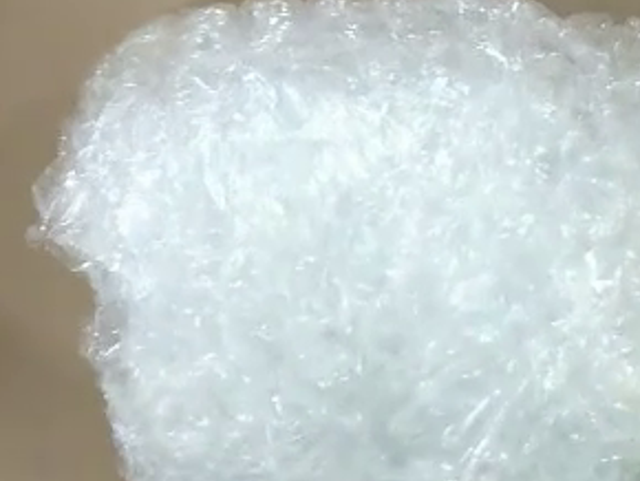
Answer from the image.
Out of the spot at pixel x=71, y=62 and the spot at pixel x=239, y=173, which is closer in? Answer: The spot at pixel x=239, y=173.
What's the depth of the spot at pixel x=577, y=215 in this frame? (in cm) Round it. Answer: 9 cm.
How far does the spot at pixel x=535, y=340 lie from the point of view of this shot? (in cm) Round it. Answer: 10 cm.
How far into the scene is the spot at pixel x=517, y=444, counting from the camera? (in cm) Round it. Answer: 10 cm.
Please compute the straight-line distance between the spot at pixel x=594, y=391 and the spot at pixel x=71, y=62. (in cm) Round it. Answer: 12 cm.
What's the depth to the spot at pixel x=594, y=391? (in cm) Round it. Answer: 10 cm.
